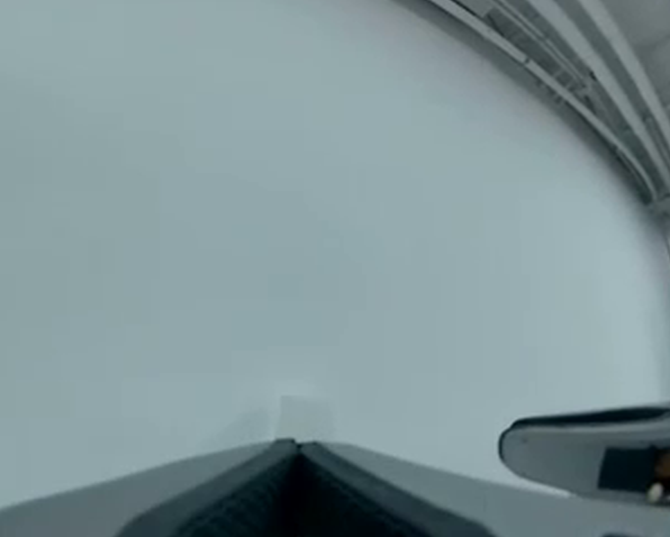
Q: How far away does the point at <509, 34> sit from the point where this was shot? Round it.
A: The distance between the lens and the point at <509, 34> is 52 inches.
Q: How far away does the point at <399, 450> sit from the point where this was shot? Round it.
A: The distance between the lens and the point at <399, 450> is 19 inches.
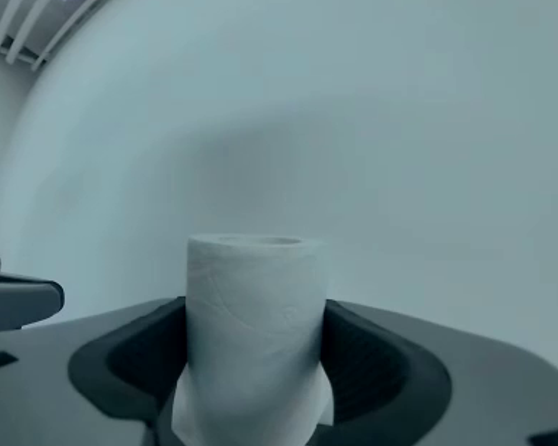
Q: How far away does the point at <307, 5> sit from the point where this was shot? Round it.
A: The distance between the lens and the point at <307, 5> is 7 inches.
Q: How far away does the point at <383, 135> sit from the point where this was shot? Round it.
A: The distance between the lens and the point at <383, 135> is 6 inches.
